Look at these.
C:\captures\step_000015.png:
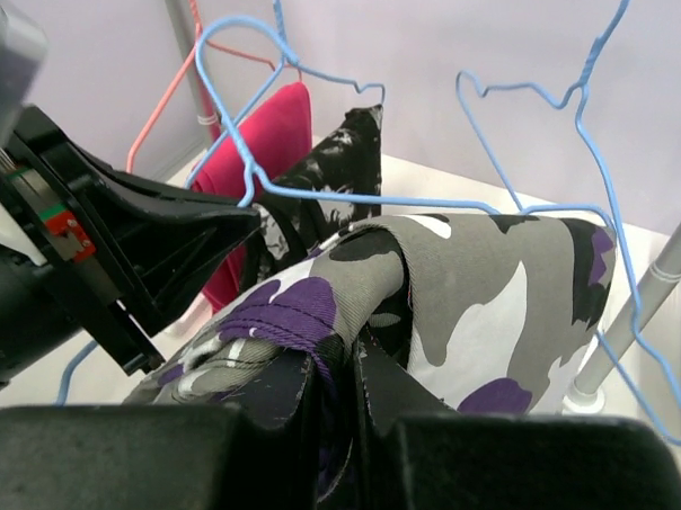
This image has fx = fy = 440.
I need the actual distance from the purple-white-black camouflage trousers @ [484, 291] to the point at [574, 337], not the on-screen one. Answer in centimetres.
approx. 8.9 cm

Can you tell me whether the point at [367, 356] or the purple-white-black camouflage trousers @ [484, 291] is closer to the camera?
the point at [367, 356]

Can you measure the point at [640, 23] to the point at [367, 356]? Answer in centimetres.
approx. 65.1 cm

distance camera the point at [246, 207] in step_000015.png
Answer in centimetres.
approx. 24.1 cm

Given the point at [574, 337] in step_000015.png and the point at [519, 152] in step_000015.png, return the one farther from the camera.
the point at [519, 152] in step_000015.png

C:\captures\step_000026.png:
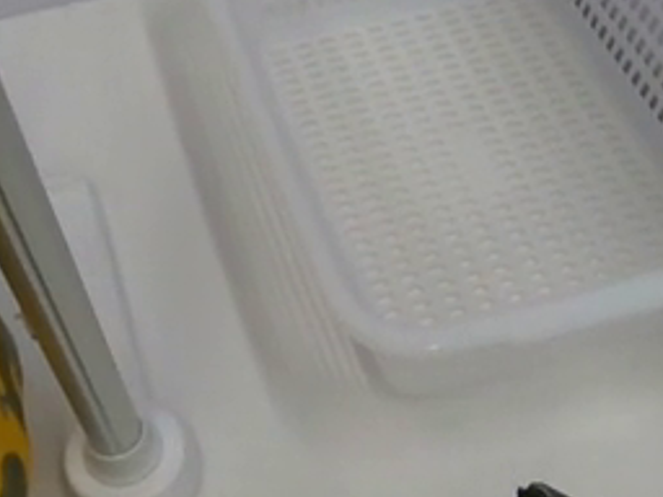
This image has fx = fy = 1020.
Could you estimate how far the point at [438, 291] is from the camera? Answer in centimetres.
approx. 53.1 cm

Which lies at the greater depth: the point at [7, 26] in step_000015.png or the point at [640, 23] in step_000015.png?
the point at [640, 23] in step_000015.png

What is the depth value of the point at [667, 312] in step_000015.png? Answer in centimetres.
approx. 61.5 cm

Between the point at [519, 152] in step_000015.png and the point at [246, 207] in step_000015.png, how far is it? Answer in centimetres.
approx. 62.6 cm

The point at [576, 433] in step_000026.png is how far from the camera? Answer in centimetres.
approx. 48.2 cm

